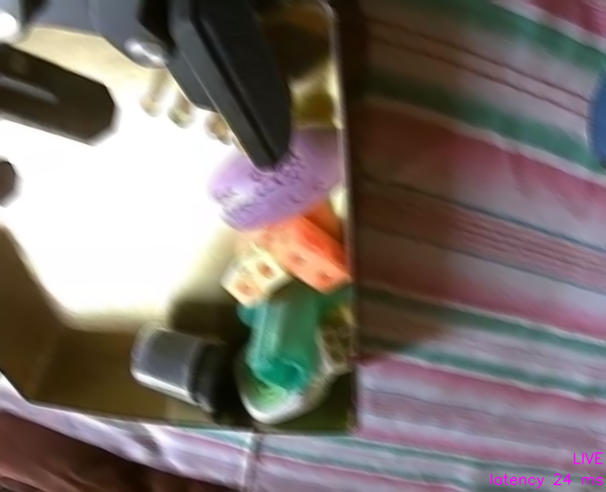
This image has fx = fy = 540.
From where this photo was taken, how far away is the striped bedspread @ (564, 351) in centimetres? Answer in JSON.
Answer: {"answer_cm": 33.6}
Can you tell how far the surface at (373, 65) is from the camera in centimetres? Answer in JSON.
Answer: {"answer_cm": 23.3}
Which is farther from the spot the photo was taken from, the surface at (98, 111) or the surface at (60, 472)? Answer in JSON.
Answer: {"answer": "surface at (60, 472)"}
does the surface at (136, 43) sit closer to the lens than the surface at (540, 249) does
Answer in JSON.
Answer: {"answer": true}
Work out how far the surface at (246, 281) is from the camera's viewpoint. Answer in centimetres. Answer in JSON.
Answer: {"answer_cm": 29.4}
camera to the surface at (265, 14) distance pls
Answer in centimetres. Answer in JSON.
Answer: {"answer_cm": 22.8}
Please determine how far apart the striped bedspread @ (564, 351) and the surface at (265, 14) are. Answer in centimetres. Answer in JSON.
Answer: {"answer_cm": 28.5}
